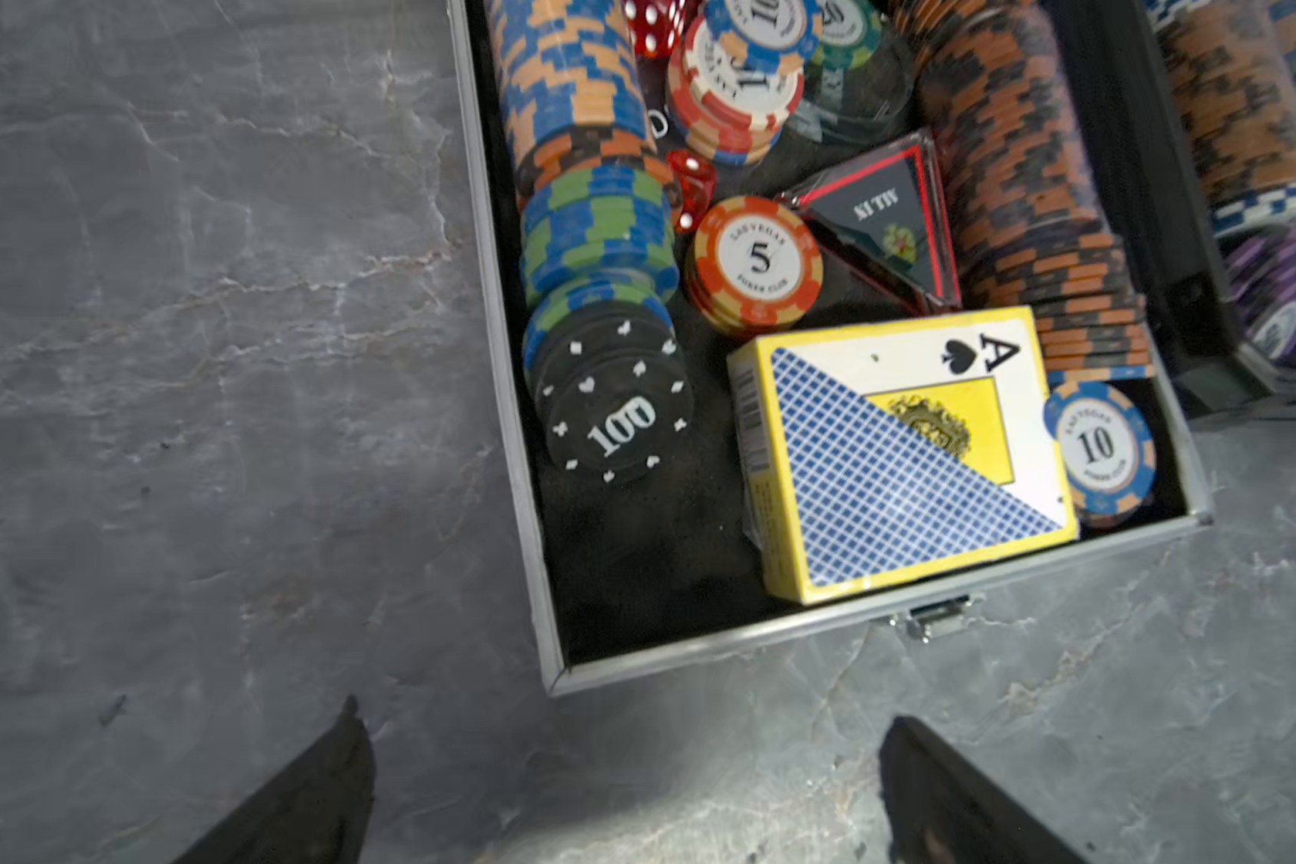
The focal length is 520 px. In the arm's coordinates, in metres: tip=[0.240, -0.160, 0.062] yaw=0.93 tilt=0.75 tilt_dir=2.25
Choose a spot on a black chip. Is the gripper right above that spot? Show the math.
Black chip: at (615, 418)
Where the gripper would land: (574, 701)
Offset right in the picture ≈ 0.004 m
Offset up in the picture ≈ 0.065 m
Picture right, in the arm's axes = (cos(yaw), sin(yaw)) = (cos(0.93), sin(0.93)) = (0.598, 0.802)
Picture up, in the arm's axes = (-sin(yaw), cos(yaw)) = (-0.802, 0.598)
Move = offset right × picture right + offset up × picture up = 0.004 × (0.598, 0.802) + 0.065 × (-0.802, 0.598) = (-0.050, 0.042) m
Target = tip + move = (0.240, -0.160) + (-0.050, 0.042) = (0.190, -0.118) m
Distance to move = √((-0.050)² + 0.042²) = 0.065 m
Lined up (within 0.02 m)? 0.065 ≥ 0.02, so no
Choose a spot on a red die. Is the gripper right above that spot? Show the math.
Red die: at (696, 179)
Where the gripper would land: (574, 701)
Offset right in the picture ≈ 0.027 m
Offset up in the picture ≈ 0.134 m
Picture right, in the arm's axes = (cos(yaw), sin(yaw)) = (cos(0.93), sin(0.93)) = (0.598, 0.802)
Picture up, in the arm's axes = (-sin(yaw), cos(yaw)) = (-0.802, 0.598)
Move = offset right × picture right + offset up × picture up = 0.027 × (0.598, 0.802) + 0.134 × (-0.802, 0.598) = (-0.091, 0.102) m
Target = tip + move = (0.240, -0.160) + (-0.091, 0.102) = (0.149, -0.058) m
Distance to move = √((-0.091)² + 0.102²) = 0.137 m
Lined up (within 0.02 m)? 0.137 ≥ 0.02, so no
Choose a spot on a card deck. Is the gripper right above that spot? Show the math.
Card deck: at (904, 449)
Where the gripper would land: (574, 701)
Offset right in the picture ≈ 0.082 m
Offset up in the picture ≈ 0.061 m
Picture right, in the arm's axes = (cos(yaw), sin(yaw)) = (cos(0.93), sin(0.93)) = (0.598, 0.802)
Picture up, in the arm's axes = (-sin(yaw), cos(yaw)) = (-0.802, 0.598)
Move = offset right × picture right + offset up × picture up = 0.082 × (0.598, 0.802) + 0.061 × (-0.802, 0.598) = (0.000, 0.102) m
Target = tip + move = (0.240, -0.160) + (0.000, 0.102) = (0.240, -0.058) m
Distance to move = √(0.000² + 0.102²) = 0.102 m
Lined up (within 0.02 m)? 0.102 ≥ 0.02, so no
